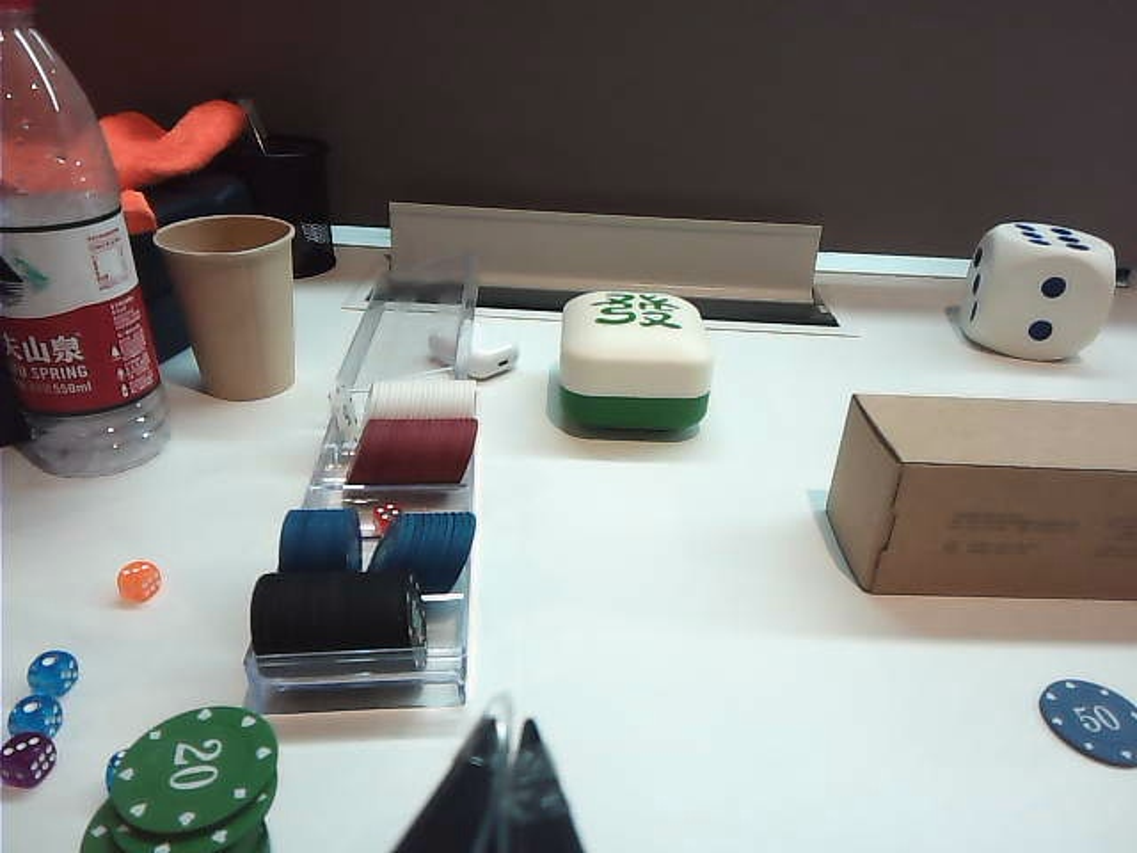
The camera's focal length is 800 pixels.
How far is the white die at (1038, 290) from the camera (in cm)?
59.1
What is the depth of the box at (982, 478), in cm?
36.3
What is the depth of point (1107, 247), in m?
0.567
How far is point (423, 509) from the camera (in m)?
0.378
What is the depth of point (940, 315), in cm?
66.0
